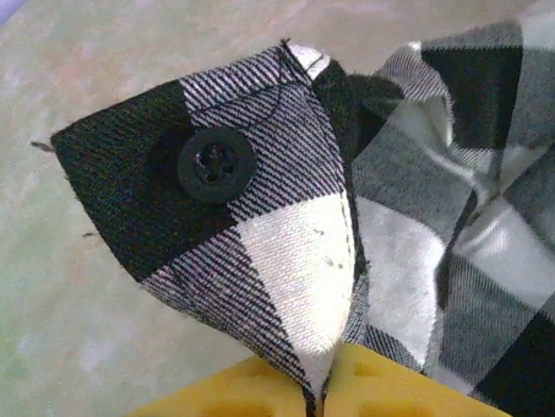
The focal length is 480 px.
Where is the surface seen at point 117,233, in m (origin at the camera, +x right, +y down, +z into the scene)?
(-0.022, 0.003, 0.069)

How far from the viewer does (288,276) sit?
2.80 inches

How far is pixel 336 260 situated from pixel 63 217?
0.253 meters

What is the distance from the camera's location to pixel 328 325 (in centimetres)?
7.4

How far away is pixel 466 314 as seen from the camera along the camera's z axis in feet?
0.542

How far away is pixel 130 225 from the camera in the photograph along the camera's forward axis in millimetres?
69

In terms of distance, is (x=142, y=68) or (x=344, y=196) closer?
(x=344, y=196)

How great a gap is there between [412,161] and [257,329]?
0.336 ft

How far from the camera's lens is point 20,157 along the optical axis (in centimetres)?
32.8

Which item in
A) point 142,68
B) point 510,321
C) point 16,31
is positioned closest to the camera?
point 510,321

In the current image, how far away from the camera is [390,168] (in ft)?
0.510

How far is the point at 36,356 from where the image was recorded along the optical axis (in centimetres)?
25.6

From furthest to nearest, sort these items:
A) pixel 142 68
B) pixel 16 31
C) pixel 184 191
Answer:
pixel 16 31 > pixel 142 68 > pixel 184 191

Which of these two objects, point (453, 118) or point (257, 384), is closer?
point (257, 384)

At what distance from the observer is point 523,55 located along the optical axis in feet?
0.540

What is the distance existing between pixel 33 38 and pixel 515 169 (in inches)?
14.43

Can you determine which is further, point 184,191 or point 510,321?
point 510,321

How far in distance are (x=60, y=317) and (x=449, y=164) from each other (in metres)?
0.211

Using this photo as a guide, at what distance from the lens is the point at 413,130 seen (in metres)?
0.159

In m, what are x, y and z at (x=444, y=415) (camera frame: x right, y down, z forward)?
(0.023, 0.029, 0.066)

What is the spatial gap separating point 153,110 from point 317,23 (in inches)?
8.90

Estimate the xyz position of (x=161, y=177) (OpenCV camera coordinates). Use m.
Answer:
(-0.016, -0.004, 0.069)
